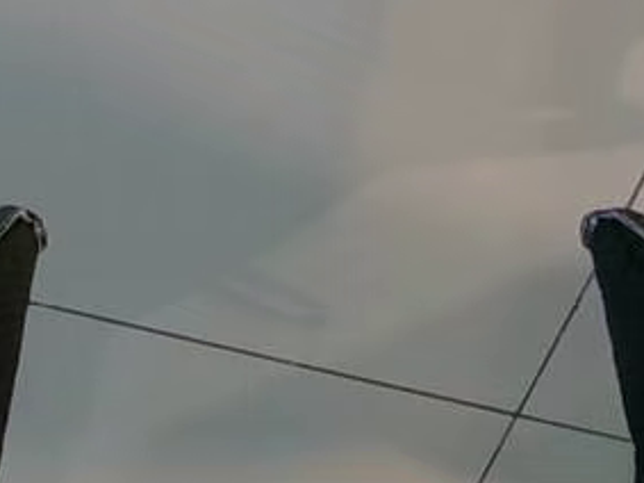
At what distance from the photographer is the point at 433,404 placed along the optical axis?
2.774 feet

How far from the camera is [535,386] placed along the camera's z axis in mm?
839

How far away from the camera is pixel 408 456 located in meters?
0.87

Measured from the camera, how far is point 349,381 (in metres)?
0.83

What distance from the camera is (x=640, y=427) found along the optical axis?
10.4cm

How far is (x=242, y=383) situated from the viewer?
2.686 ft

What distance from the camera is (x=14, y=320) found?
10.3cm

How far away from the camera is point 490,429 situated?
0.86 meters

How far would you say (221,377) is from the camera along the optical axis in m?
0.81
